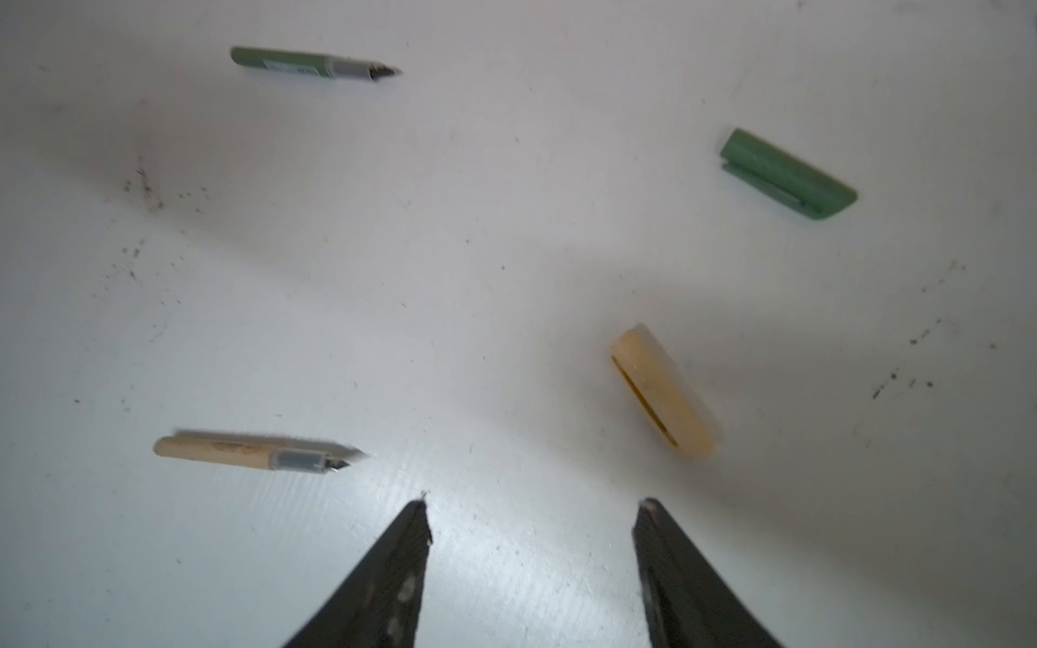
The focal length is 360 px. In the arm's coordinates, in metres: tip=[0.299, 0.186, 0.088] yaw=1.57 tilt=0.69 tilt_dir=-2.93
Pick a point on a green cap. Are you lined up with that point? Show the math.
Green cap: pixel (787, 175)
Going straight down, the gripper lands at: (555, 465)
Offset right in the picture ≈ 0.106 m
Offset up in the picture ≈ 0.119 m
Picture right, in the arm's axes = (cos(yaw), sin(yaw)) = (cos(1.57), sin(1.57)) = (0.001, 1.000)
Picture up, in the arm's axes = (-sin(yaw), cos(yaw)) = (-1.000, 0.001)
Move = offset right × picture right + offset up × picture up = 0.106 × (0.001, 1.000) + 0.119 × (-1.000, 0.001) = (-0.119, 0.106) m
Target = tip + move = (0.299, 0.186) + (-0.119, 0.106) = (0.180, 0.292) m
Length of the move = √((-0.119)² + 0.106²) = 0.159 m
Lined up (within 0.02 m)? 0.159 ≥ 0.02, so no
